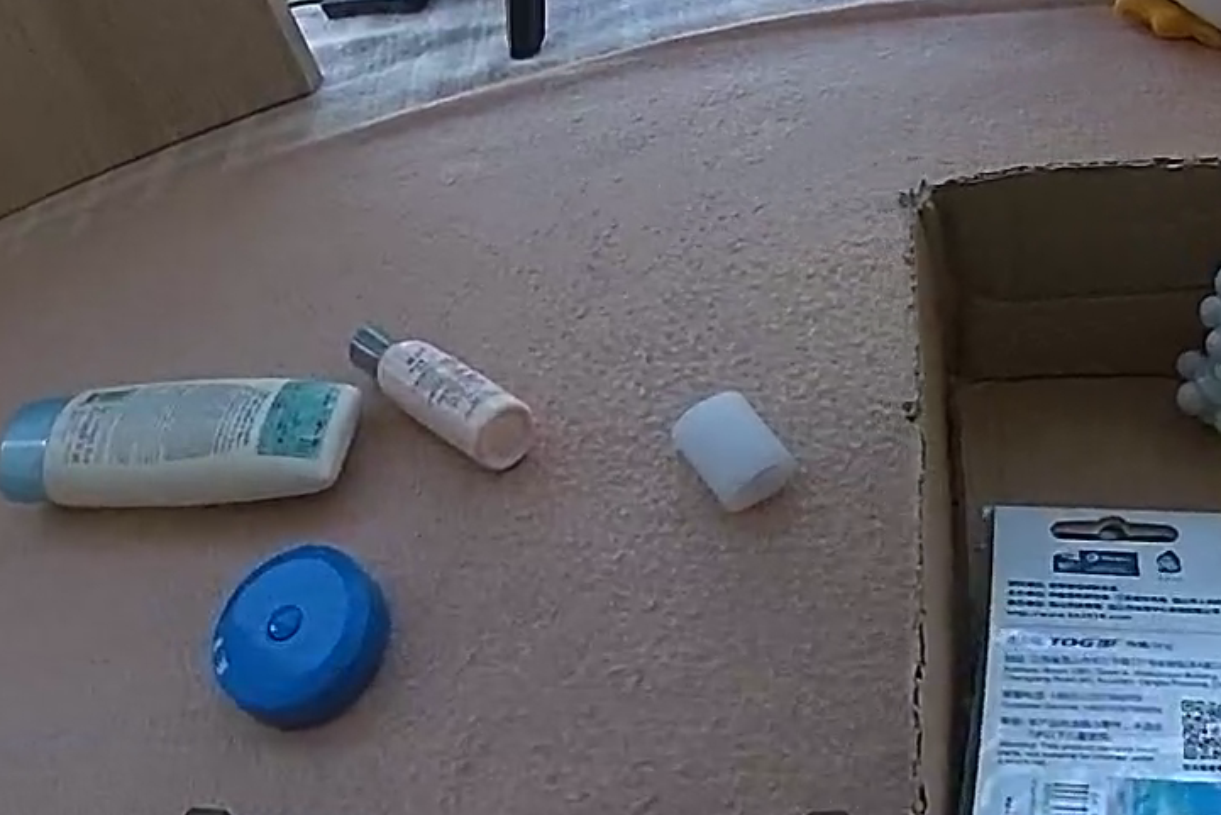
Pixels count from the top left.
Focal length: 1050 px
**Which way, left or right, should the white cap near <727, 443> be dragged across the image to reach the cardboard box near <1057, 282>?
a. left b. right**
b.

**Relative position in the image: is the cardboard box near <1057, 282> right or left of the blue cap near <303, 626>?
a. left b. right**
b.

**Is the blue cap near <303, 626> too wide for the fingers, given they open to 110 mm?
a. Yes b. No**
b.

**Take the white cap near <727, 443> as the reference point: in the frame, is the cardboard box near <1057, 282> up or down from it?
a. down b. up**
b.

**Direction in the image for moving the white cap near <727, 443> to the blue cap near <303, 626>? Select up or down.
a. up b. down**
b.

